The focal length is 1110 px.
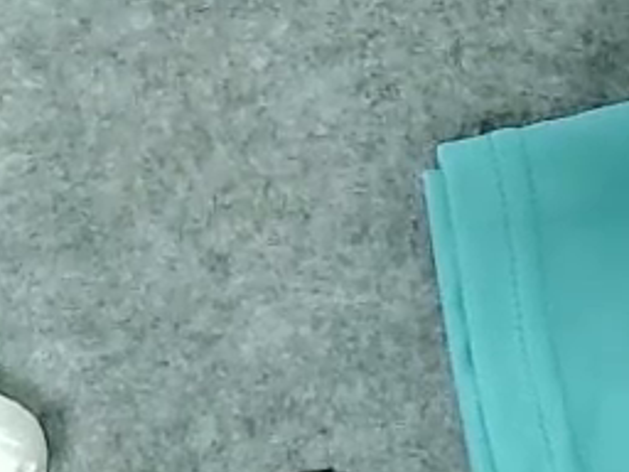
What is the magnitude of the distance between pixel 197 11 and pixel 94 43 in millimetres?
27

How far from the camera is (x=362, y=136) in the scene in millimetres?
263

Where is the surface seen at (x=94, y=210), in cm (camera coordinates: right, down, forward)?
(-5.3, -0.6, 27.5)

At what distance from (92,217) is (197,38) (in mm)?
50

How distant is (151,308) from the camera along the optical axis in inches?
10.57

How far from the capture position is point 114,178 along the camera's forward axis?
0.903ft

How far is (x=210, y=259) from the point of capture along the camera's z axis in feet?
0.878

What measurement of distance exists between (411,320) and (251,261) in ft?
0.134

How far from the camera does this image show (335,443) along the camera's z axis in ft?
0.831

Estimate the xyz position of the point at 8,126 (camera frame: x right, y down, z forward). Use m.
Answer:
(-0.075, -0.026, 0.282)

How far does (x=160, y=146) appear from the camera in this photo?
274 millimetres

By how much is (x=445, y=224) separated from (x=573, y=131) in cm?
3.5

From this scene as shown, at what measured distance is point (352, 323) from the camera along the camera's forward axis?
0.257 meters

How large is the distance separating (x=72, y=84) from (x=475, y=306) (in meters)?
0.114

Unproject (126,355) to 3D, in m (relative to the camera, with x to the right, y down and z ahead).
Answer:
(-0.045, 0.029, 0.268)

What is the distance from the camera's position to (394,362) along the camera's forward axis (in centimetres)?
25.4

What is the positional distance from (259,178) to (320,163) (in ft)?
0.050

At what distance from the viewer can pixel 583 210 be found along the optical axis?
24.4 cm
